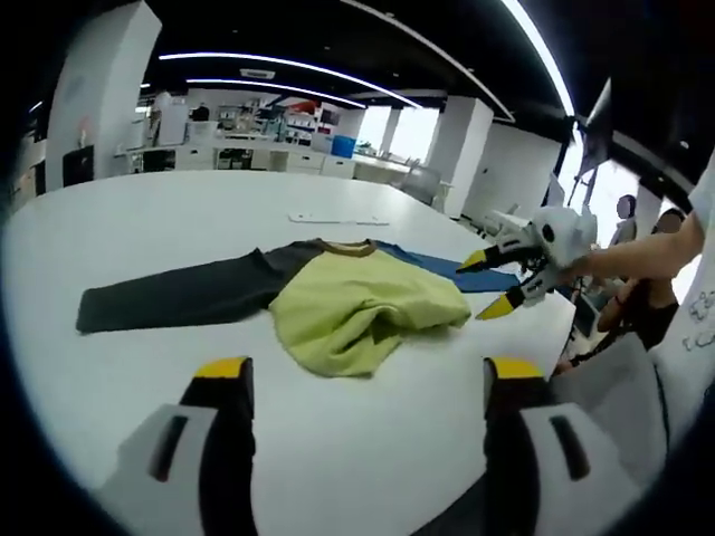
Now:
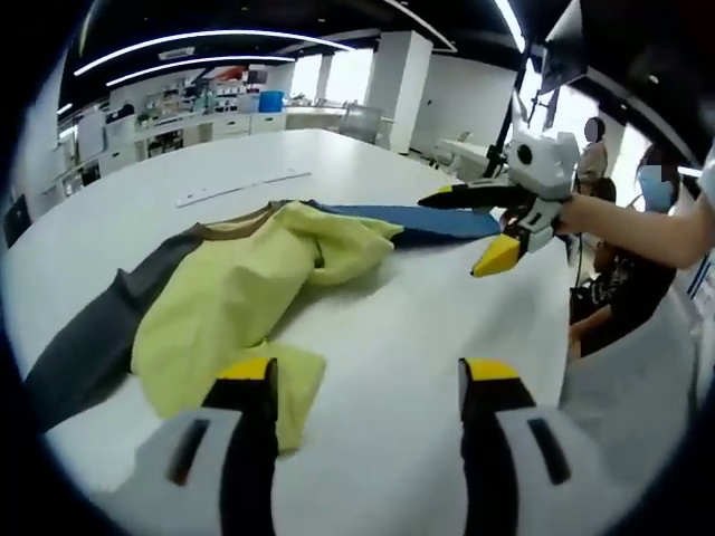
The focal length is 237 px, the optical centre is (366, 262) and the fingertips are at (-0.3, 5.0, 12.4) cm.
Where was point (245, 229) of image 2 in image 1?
[356, 252]
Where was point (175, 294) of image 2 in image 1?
[311, 277]
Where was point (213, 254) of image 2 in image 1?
[334, 262]
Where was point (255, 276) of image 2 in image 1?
[367, 288]
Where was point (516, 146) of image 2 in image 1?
[542, 225]
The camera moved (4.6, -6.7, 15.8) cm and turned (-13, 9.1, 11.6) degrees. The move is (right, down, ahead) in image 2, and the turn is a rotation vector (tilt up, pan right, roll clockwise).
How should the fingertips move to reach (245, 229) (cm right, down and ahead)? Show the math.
In image 1: (356, 252)
Lens distortion: too large to triangulate
Depth ≈ 27.3 cm
Right of the camera ≈ -15.6 cm
Down from the camera ≈ -4.3 cm
Offset = (right, down, depth) - fingertips = (-15.6, -4.3, 27.3) - (-0.3, 5.0, 12.4) = (-15.3, -9.3, 14.9) cm
Between the fingers? no
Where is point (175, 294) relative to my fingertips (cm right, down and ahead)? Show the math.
In image 1: (311, 277)
Lens distortion: too large to triangulate
Depth ≈ 17.2 cm
Right of the camera ≈ -18.5 cm
Down from the camera ≈ 3.1 cm
Offset = (right, down, depth) - fingertips = (-18.5, 3.1, 17.2) - (-0.3, 5.0, 12.4) = (-18.2, -1.9, 4.8) cm
Between the fingers? no
